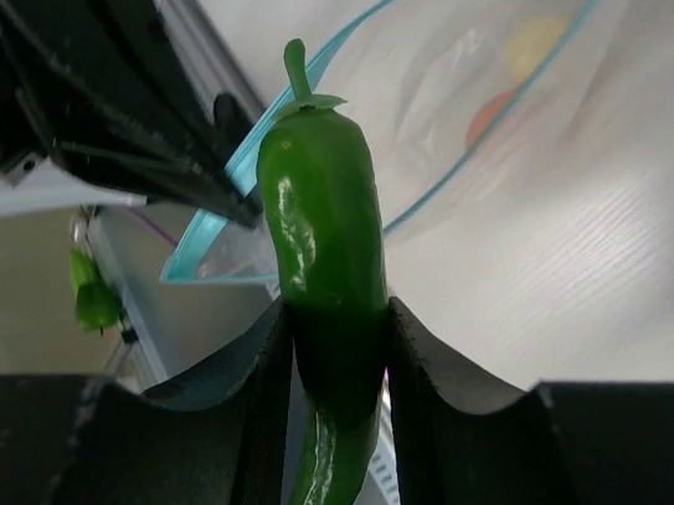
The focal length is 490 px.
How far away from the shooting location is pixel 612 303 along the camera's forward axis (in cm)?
33.8

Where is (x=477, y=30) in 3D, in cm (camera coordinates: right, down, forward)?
(11.1, -17.6, 37.6)

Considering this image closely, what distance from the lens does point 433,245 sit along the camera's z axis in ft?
1.42

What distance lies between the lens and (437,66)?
405 mm

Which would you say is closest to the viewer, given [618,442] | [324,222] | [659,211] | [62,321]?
[618,442]

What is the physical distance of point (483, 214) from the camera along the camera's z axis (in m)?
0.40

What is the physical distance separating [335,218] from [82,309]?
889 millimetres

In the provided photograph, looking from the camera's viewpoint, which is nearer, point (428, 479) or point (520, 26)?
point (428, 479)

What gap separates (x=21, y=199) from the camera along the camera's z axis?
424 mm

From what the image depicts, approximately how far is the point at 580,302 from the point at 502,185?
0.346ft

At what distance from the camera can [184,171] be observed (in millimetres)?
199

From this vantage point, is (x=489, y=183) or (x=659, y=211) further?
(x=489, y=183)

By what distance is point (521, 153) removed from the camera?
36.6 cm

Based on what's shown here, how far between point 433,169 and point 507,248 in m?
0.09

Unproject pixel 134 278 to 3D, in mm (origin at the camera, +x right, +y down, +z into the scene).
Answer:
(-369, 47, 888)

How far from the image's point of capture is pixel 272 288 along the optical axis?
600mm

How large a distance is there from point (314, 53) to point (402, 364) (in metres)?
0.47

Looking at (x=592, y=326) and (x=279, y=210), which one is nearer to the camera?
(x=279, y=210)

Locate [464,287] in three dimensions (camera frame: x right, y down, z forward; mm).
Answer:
(110, 30, 418)

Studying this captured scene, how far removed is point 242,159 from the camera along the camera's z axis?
8.12 inches

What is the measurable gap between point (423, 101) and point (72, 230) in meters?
0.87

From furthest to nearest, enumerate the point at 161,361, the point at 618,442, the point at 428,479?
the point at 161,361, the point at 428,479, the point at 618,442

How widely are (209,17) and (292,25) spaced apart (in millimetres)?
167
